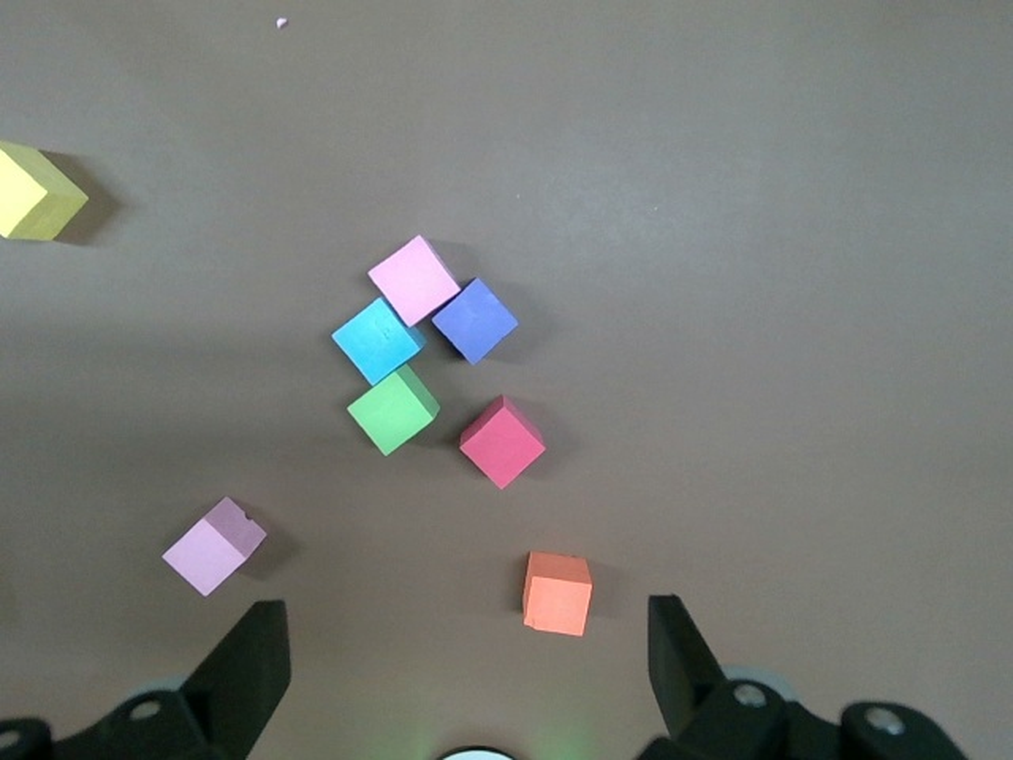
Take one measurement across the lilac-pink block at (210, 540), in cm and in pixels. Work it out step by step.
Physical span: about 5.7 cm
Edge pixels: (195, 525), (236, 567)
Span in pixels = sqrt((236 - 195)^2 + (567 - 525)^2) = 59 px
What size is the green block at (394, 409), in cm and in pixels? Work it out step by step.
Physical span: about 7.4 cm
Edge pixels: (365, 433), (425, 386)
Span in pixels = sqrt((425 - 365)^2 + (433 - 386)^2) = 76 px
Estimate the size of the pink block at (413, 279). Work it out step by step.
Physical span: about 6.1 cm
Edge pixels: (394, 253), (434, 308)
Span in pixels = sqrt((434 - 394)^2 + (308 - 253)^2) = 68 px
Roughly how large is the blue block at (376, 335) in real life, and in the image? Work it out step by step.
Physical span: about 6.0 cm
Edge pixels: (359, 314), (400, 365)
Span in pixels = sqrt((400 - 359)^2 + (365 - 314)^2) = 65 px
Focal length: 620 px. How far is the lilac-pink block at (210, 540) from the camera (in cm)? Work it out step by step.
Depth = focal length * physical span / span in pixels = 620 * 5.7 / 59 = 59.9 cm
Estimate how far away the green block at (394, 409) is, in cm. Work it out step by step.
Depth = focal length * physical span / span in pixels = 620 * 7.4 / 76 = 60.4 cm
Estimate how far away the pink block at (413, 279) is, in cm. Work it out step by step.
Depth = focal length * physical span / span in pixels = 620 * 6.1 / 68 = 55.6 cm
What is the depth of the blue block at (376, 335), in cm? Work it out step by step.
Depth = focal length * physical span / span in pixels = 620 * 6.0 / 65 = 57.2 cm
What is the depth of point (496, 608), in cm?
68.5
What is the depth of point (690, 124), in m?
0.594
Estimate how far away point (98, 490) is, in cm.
64.9
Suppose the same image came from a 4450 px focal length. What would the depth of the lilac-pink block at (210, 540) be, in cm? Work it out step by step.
Depth = focal length * physical span / span in pixels = 4450 * 5.7 / 59 = 429.9 cm
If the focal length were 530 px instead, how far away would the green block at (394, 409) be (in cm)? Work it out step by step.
Depth = focal length * physical span / span in pixels = 530 * 7.4 / 76 = 51.6 cm
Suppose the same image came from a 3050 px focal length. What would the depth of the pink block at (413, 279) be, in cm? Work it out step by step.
Depth = focal length * physical span / span in pixels = 3050 * 6.1 / 68 = 273.6 cm
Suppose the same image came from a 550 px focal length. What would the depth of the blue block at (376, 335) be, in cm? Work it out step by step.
Depth = focal length * physical span / span in pixels = 550 * 6.0 / 65 = 50.8 cm
